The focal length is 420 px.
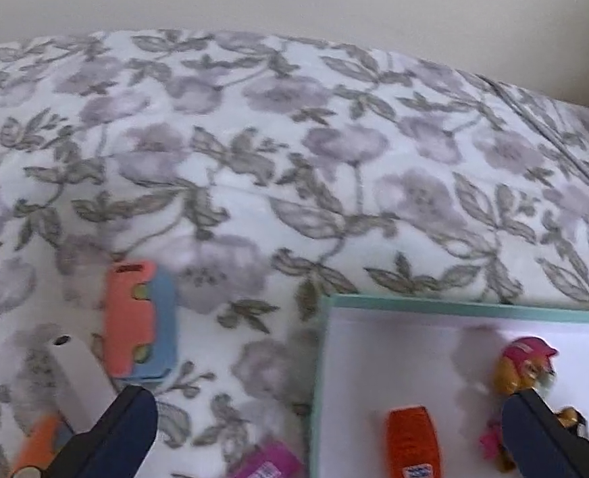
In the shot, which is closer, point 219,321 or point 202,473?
point 202,473

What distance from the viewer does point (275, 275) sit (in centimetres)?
26.0

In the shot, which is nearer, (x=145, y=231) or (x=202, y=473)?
(x=202, y=473)

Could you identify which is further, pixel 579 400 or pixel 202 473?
pixel 579 400

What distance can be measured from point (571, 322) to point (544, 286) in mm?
40

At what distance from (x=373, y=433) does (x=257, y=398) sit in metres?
0.068

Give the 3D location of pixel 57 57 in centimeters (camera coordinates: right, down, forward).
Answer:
(-27.2, -20.9, 38.5)

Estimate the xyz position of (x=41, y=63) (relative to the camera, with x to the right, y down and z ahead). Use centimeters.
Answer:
(-29.1, -20.4, 38.1)

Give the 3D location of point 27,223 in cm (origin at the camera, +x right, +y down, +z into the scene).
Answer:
(-20.2, -1.5, 26.8)

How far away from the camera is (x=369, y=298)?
22.4 cm

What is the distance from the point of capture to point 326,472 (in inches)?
7.72

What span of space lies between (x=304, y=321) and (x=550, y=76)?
45.0 cm

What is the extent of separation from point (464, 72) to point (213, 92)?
271 millimetres

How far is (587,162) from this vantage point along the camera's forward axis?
1.174 ft

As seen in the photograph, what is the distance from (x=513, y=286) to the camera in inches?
10.51

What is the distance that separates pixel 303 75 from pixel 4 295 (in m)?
0.316

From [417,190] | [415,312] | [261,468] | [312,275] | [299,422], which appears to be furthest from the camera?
[417,190]

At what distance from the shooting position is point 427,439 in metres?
0.189

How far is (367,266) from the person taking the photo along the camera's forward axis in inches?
10.51

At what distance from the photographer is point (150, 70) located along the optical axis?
370 mm

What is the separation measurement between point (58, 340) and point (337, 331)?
0.521 feet

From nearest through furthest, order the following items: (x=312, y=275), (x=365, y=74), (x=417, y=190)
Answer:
(x=312, y=275)
(x=417, y=190)
(x=365, y=74)

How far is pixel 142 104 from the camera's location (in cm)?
34.0
